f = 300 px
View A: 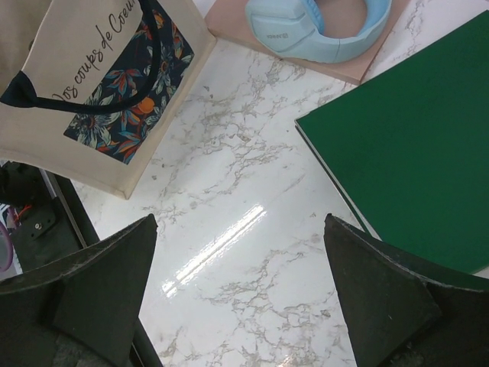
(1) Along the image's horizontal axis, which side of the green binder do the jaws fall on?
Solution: Left.
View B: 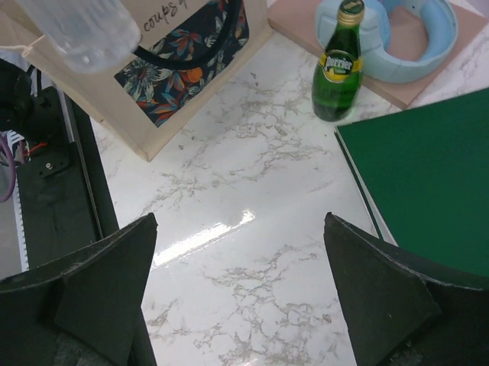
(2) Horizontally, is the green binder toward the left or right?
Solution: Right.
